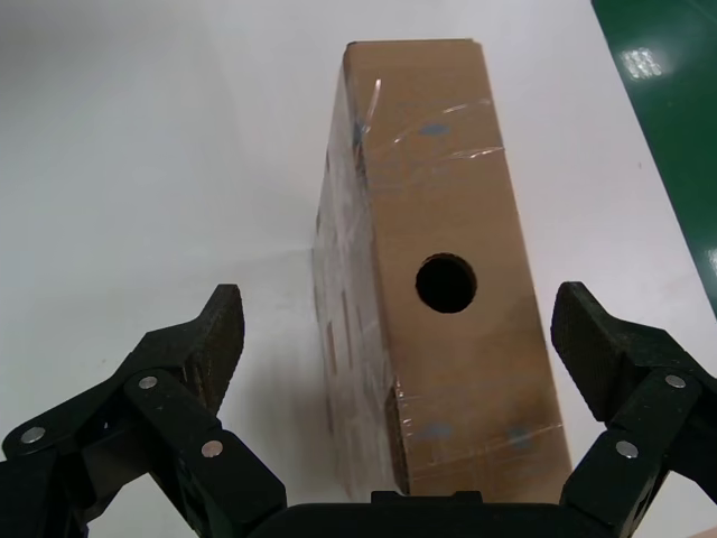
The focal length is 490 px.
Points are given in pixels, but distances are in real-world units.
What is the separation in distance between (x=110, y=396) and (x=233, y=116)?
0.361 m

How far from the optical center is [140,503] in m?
0.338

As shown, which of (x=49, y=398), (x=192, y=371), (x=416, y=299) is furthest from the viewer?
(x=49, y=398)

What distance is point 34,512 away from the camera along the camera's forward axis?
71mm

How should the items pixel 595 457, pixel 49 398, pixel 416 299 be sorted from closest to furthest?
1. pixel 595 457
2. pixel 416 299
3. pixel 49 398

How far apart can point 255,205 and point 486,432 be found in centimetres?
30.5

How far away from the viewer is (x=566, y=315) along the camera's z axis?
0.472 ft

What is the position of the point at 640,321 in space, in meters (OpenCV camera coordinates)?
(0.237, 0.044, 0.402)

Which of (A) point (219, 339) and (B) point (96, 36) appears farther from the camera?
(B) point (96, 36)

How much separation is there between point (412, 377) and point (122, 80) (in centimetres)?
40.1

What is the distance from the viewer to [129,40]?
16.88 inches

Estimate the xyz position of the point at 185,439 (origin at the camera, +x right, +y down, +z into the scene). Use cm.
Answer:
(-2.9, 2.9, 8.3)

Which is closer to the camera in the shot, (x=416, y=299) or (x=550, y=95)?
(x=416, y=299)

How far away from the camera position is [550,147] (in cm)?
43.6

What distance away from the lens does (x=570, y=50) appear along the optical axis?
1.518 ft

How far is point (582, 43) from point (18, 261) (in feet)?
1.730

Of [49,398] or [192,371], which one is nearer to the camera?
[192,371]

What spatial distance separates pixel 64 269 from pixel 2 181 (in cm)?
9.0

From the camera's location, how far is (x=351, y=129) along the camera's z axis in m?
0.163

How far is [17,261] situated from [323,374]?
24.7cm

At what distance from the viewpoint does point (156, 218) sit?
39.1 centimetres

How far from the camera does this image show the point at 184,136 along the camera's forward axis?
0.411 metres

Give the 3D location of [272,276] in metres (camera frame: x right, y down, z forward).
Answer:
(-0.067, 0.006, 0.387)
